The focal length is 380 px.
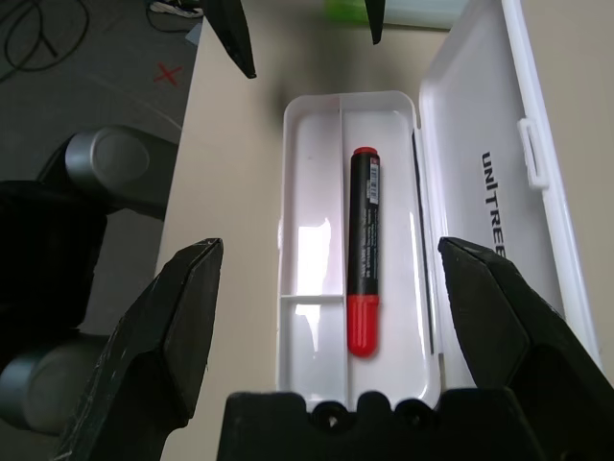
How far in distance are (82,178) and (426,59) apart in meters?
0.353

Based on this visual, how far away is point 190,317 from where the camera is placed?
0.303ft

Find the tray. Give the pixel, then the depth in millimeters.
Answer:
(312,191), 245 millimeters

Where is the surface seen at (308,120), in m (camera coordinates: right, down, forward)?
(0.005, -0.076, 0.263)

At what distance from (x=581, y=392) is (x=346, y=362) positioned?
0.151 m

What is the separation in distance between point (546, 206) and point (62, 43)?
1711mm

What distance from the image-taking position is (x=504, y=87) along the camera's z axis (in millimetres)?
168

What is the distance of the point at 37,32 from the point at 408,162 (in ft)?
5.668

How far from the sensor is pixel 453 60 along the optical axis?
0.213 metres

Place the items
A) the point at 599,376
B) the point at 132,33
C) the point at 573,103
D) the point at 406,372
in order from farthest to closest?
1. the point at 132,33
2. the point at 573,103
3. the point at 406,372
4. the point at 599,376

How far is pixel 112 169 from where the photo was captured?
0.403 metres

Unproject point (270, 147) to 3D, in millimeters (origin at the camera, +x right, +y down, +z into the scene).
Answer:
(-22, -56, 261)

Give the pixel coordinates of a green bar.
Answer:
(403, 12)

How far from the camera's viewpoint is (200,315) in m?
0.100

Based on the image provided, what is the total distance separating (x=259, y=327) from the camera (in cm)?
22.5

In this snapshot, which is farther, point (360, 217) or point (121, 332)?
point (360, 217)

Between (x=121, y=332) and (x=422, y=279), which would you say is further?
(x=422, y=279)

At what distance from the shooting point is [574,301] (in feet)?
0.394

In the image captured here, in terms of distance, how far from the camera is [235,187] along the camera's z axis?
0.254 m
